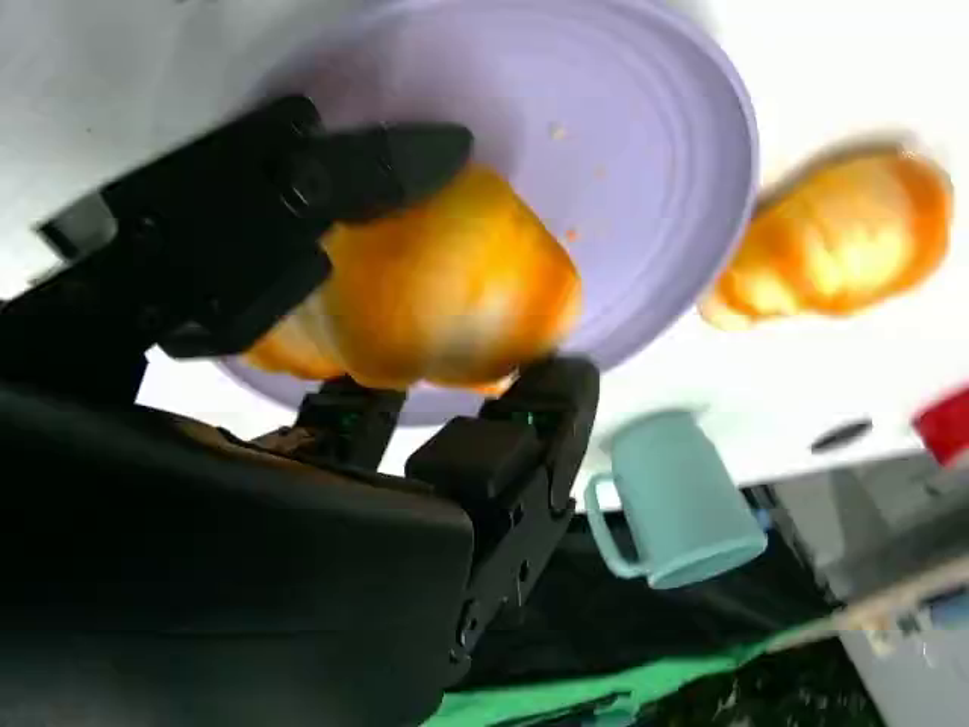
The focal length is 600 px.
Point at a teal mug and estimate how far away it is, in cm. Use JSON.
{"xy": [674, 508], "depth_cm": 36.3}
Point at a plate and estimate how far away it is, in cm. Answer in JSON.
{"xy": [636, 137], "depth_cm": 19.6}
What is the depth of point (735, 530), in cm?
35.0
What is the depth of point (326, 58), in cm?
14.4
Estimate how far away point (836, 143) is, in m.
0.230
